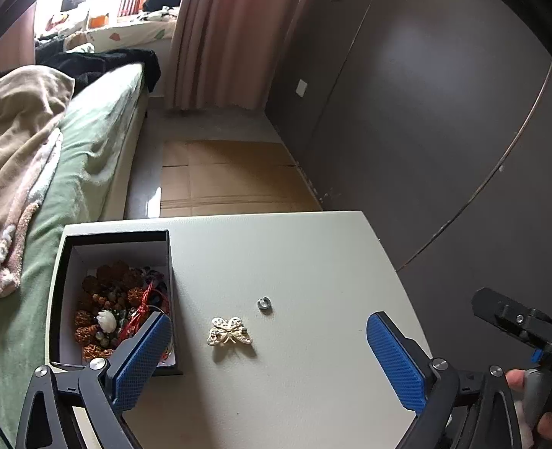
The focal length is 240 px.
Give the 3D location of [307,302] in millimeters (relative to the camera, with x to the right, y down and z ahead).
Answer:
(35, 85, 248)

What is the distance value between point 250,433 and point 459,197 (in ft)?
2.163

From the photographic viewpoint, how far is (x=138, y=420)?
120 mm

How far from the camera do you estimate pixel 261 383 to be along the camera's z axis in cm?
17.8

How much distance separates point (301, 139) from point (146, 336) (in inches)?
48.88

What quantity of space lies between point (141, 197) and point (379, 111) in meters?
0.958

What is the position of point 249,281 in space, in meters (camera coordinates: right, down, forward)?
(-0.028, 0.060, 0.246)

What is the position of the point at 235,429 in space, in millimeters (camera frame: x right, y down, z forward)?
(-33, 173, 142)

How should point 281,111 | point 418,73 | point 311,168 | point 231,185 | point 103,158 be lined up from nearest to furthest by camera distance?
point 103,158
point 418,73
point 231,185
point 311,168
point 281,111

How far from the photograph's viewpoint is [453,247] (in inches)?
19.66

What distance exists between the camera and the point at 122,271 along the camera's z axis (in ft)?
0.579

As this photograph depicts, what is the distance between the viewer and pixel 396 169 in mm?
674

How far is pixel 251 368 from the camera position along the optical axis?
0.186 metres

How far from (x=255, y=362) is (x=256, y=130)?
143.7 cm

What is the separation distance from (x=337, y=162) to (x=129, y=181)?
89.6 cm

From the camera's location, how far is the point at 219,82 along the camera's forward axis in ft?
4.176

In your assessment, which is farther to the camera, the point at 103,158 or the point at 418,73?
the point at 418,73

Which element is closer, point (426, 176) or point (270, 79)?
point (426, 176)

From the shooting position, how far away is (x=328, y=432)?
155 mm

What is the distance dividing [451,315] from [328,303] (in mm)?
516

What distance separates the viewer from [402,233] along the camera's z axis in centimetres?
67.1

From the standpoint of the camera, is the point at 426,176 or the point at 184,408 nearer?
the point at 184,408

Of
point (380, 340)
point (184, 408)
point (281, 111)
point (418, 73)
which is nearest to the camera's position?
point (380, 340)
